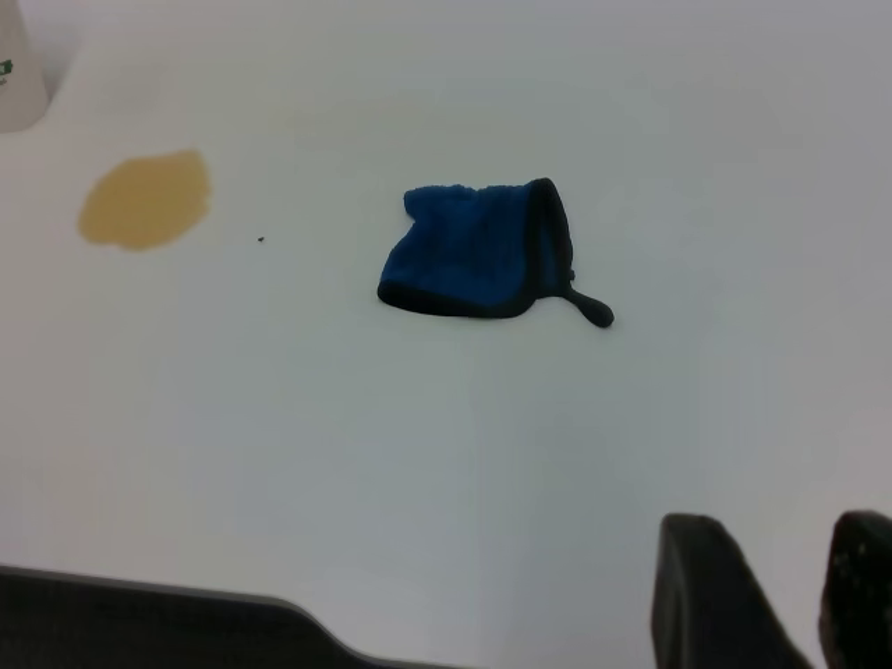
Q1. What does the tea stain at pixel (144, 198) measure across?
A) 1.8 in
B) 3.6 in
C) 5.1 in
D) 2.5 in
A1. B

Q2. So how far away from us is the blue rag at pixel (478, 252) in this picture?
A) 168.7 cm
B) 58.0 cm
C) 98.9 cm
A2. B

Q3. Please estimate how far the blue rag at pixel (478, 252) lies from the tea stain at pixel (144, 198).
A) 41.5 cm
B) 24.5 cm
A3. B

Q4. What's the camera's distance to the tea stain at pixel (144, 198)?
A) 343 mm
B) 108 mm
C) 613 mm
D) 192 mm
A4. C

